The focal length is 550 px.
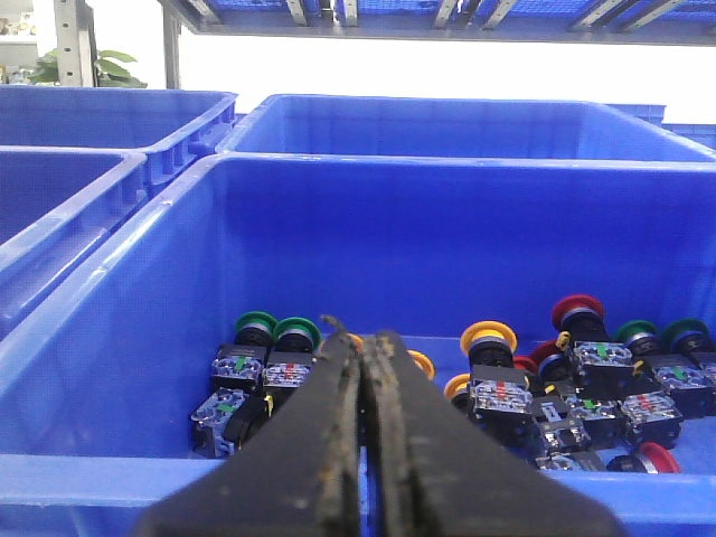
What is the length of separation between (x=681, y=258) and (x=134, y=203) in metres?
0.428

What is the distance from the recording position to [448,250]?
44.3 centimetres

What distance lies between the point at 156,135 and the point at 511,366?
0.560 meters

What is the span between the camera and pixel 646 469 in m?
0.315

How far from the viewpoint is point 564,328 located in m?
0.412

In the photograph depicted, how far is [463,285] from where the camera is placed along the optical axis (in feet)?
1.495

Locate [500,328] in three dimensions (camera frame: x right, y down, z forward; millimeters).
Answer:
(98, 59, 381)

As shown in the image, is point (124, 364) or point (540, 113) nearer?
point (124, 364)

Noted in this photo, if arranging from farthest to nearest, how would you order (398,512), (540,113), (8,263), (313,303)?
(540,113)
(313,303)
(8,263)
(398,512)

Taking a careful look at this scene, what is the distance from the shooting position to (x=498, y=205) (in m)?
0.427

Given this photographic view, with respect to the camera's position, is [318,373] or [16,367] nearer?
[318,373]

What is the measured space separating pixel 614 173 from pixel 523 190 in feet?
0.225

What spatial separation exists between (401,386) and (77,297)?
0.593 ft

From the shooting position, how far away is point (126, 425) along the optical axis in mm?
261

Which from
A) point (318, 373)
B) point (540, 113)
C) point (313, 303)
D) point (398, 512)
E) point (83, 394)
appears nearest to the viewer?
point (398, 512)

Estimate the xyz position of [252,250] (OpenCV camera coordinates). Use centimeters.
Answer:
(-8.6, 0.5, 44.2)

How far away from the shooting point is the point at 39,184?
0.424m

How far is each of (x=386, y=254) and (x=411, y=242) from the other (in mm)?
22

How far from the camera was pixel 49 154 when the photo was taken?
417 mm

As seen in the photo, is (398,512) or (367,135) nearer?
(398,512)

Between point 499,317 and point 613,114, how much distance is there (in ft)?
1.059

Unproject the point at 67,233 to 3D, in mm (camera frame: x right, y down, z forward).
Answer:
(-159, -6, 302)

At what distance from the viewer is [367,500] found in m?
0.112
